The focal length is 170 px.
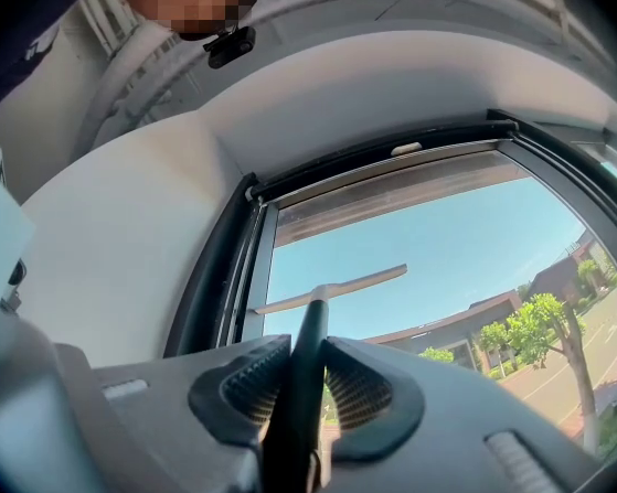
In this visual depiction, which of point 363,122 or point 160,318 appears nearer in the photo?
point 160,318

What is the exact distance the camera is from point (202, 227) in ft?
0.98

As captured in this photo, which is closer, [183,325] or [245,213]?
[183,325]

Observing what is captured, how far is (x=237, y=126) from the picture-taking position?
1.325 ft

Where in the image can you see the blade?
(338, 290)

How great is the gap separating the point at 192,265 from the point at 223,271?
0.183 feet

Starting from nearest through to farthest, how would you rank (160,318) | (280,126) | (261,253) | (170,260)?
1. (160,318)
2. (170,260)
3. (261,253)
4. (280,126)

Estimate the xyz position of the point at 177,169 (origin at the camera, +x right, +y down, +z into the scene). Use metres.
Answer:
(-0.253, -0.154, 0.262)

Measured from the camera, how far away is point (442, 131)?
0.964ft

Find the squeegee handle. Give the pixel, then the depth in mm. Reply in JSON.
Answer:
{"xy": [300, 365], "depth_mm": 92}

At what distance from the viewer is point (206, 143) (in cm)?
36.4

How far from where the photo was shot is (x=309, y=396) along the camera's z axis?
7.6 cm

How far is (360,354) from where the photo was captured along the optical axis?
76 mm

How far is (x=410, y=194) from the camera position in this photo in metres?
0.39

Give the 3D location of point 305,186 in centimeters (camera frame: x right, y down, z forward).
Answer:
(-0.8, -14.7, 40.2)

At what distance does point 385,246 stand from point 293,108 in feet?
1.39

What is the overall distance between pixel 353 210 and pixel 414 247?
0.603 ft

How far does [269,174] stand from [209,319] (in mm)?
461

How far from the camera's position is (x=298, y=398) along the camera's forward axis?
2.91 inches
